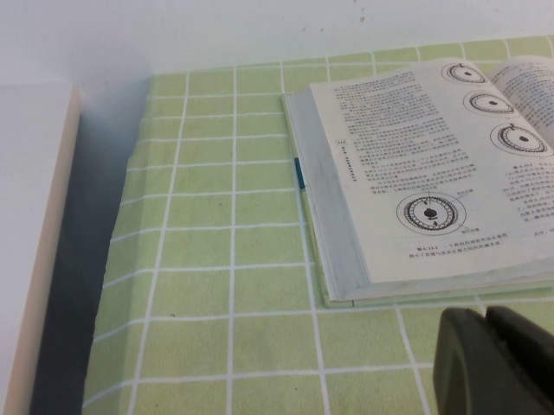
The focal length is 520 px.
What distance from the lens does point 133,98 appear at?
0.576 m

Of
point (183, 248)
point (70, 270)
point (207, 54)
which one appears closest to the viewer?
point (183, 248)

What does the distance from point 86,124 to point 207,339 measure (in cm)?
37.6

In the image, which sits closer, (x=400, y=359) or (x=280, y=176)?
(x=400, y=359)

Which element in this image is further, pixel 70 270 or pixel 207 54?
pixel 70 270

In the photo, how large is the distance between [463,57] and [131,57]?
350mm

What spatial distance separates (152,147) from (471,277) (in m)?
0.286

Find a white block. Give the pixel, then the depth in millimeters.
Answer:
(35,243), 375 millimeters

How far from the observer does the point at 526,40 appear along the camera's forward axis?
58.6cm

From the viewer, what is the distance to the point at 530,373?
87 mm

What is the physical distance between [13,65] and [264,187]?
1.033 feet

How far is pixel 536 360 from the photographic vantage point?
0.290ft

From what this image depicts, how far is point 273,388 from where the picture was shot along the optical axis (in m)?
0.276

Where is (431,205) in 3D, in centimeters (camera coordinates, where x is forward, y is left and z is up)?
(35.7, -10.7, 0.6)

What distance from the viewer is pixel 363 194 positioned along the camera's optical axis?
0.375m

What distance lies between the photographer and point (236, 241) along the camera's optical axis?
1.192 feet

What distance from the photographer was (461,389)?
0.091 m

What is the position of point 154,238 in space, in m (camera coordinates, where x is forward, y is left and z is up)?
(0.370, 0.084, -0.017)
